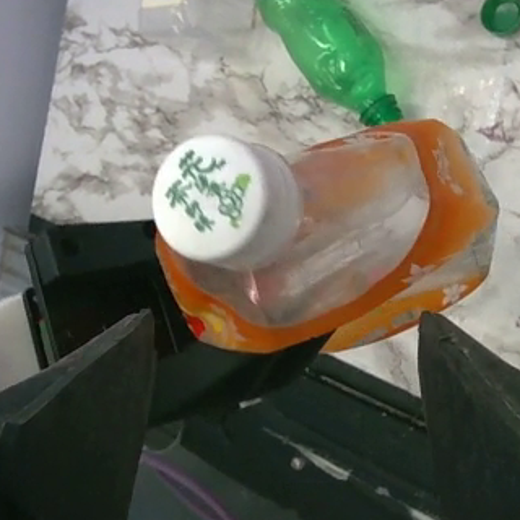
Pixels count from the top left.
For someone facing the camera, would it be right to tell them the dark green cap at (502, 10) is on their left compared to the slim green bottle at (329, 41)? -> yes
Which word, left or right, makes 'the dark green cap at (502, 10) is not to the ___ of the gripper' false from the camera's view? -> right
